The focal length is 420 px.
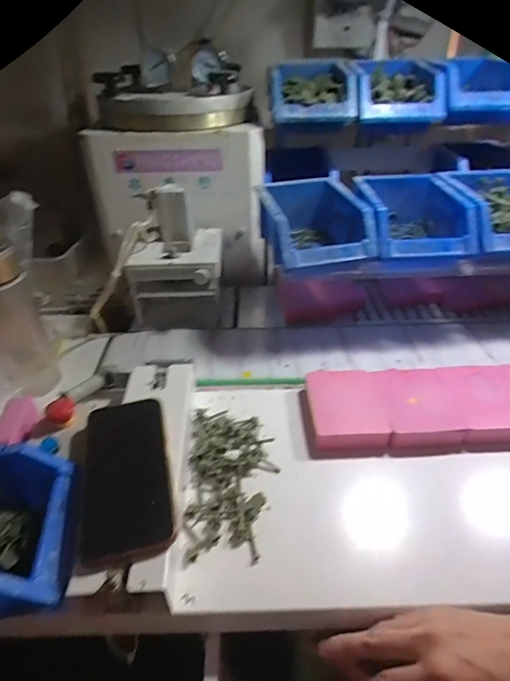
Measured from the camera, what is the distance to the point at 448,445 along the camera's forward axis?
17.44 inches

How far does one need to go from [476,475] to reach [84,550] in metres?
0.687

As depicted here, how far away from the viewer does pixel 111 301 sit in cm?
66.9

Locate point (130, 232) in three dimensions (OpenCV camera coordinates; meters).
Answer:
(-0.157, -0.137, 0.531)

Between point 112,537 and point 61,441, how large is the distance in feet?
0.442

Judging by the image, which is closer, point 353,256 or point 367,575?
point 353,256

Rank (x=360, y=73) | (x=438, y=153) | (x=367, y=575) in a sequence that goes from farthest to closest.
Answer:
(x=367, y=575) > (x=438, y=153) > (x=360, y=73)

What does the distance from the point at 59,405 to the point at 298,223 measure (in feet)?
1.428

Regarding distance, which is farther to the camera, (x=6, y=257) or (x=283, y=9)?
(x=283, y=9)

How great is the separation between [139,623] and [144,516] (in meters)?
0.083

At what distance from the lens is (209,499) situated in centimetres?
40.3

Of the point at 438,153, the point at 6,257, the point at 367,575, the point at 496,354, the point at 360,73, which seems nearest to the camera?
the point at 6,257

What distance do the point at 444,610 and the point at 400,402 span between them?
8.29 inches

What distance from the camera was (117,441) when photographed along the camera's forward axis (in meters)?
0.400

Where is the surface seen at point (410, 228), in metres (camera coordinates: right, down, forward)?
(0.229, -0.165, 0.619)

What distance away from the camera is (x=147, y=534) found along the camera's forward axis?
1.092 ft

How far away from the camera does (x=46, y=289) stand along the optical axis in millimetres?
720

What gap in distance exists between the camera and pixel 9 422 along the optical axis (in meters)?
0.440

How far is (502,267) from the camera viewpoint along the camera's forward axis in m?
0.527

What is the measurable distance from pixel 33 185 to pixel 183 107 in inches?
22.47

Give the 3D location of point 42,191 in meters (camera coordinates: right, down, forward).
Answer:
(-0.519, -0.363, 1.028)

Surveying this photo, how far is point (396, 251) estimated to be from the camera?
0.516m

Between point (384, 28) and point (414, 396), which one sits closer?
point (414, 396)
